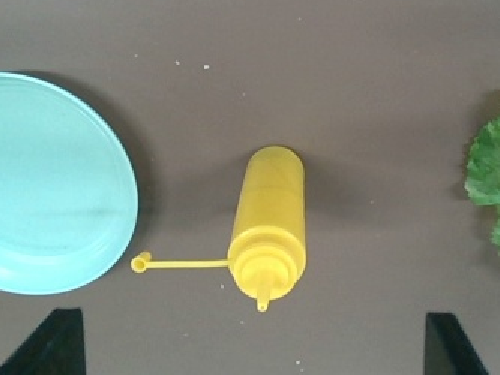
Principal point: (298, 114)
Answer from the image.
Describe the yellow squeeze bottle's position with the gripper's fingertips as the reference point: three values x, y, z in millimetres, camera axes x right, y down, z forward. Answer: -7, 25, 171
